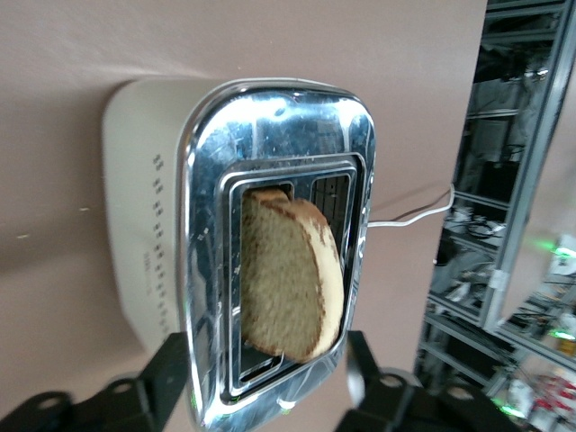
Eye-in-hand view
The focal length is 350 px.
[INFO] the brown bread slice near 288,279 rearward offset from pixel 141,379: 82 mm.
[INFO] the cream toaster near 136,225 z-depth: 235 mm.
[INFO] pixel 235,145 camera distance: 175 mm.
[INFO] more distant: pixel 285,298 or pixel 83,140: Pixel 83,140.
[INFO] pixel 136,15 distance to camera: 286 mm.
